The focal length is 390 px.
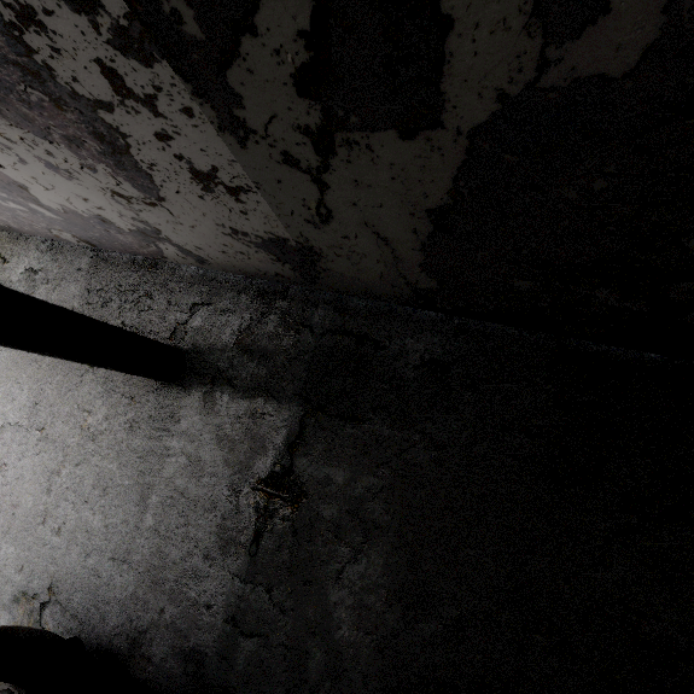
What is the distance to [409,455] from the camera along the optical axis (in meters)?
5.16

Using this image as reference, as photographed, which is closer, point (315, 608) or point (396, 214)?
point (396, 214)

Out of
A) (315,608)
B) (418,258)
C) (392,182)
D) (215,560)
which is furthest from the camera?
(215,560)

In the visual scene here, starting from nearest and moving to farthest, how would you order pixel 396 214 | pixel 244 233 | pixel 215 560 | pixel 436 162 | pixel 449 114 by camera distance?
1. pixel 449 114
2. pixel 436 162
3. pixel 396 214
4. pixel 244 233
5. pixel 215 560

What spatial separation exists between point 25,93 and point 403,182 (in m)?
3.10

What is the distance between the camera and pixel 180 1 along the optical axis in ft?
6.18

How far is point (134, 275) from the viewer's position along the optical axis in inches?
270

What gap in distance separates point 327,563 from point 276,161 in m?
4.76

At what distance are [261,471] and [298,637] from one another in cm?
210

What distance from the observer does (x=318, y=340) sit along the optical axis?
581 cm

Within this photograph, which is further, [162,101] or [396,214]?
[396,214]

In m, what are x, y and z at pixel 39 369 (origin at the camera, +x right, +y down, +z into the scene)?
(-5.63, 0.41, 6.85)

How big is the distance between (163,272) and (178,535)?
4320 mm

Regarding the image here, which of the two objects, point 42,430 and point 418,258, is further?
point 42,430

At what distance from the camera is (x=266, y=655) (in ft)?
16.3

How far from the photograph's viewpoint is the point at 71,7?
81.7 inches

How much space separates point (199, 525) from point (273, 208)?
15.0ft

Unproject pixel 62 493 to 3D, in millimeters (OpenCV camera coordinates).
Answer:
(-4661, 2372, 6162)

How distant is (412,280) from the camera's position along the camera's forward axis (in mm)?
4620

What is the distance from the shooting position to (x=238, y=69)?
2206mm

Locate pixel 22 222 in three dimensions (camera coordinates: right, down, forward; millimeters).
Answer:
(-6040, -2321, 6917)

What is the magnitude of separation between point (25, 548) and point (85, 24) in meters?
7.41

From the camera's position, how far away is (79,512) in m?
6.02
